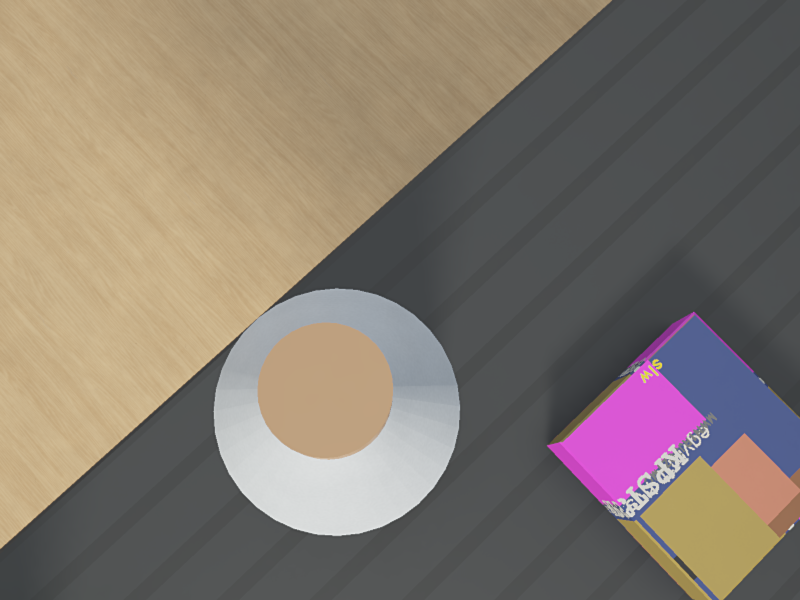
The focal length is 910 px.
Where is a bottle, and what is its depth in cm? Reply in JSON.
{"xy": [336, 412], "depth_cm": 20.0}
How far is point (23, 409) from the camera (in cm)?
128.4
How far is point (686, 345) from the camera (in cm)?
34.9
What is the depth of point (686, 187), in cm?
39.1
